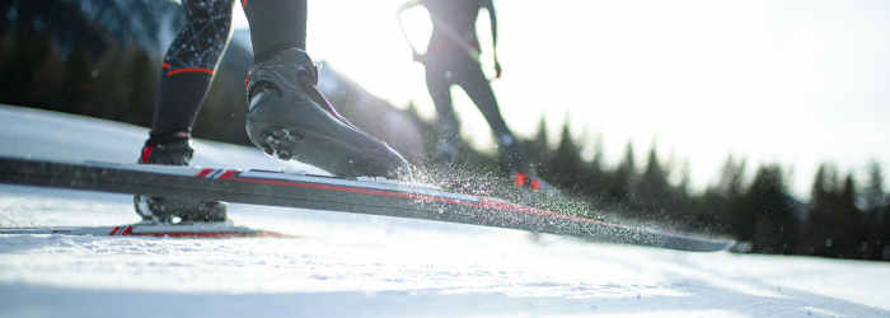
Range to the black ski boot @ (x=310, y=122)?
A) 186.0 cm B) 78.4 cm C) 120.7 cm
B
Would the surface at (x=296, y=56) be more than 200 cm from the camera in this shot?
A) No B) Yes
A
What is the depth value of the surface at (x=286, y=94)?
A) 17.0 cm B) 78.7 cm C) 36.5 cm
B
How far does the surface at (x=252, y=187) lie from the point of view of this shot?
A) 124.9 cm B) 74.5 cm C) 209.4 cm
B
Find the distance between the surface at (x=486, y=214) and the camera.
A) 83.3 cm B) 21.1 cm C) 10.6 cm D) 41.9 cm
A
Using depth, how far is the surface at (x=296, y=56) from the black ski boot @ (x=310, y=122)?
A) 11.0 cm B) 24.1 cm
A
